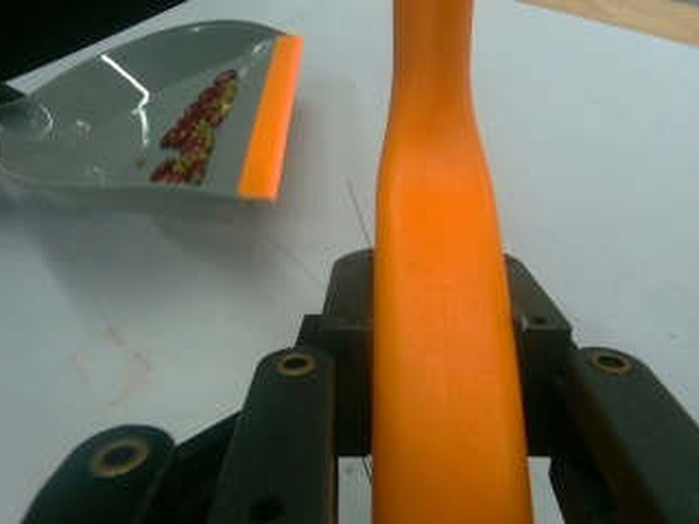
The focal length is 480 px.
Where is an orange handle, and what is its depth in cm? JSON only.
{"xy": [451, 477], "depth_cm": 6.7}
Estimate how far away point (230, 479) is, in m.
0.051
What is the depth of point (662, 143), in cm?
26.6
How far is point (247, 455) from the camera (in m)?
0.054
